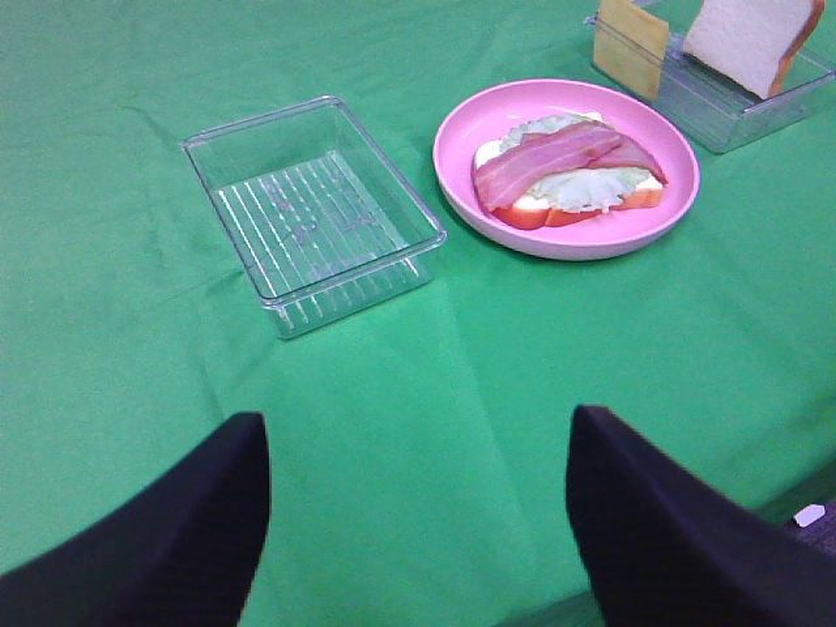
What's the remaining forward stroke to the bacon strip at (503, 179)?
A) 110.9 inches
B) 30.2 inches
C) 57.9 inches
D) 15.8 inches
D

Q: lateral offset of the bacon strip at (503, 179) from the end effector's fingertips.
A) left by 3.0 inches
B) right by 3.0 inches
B

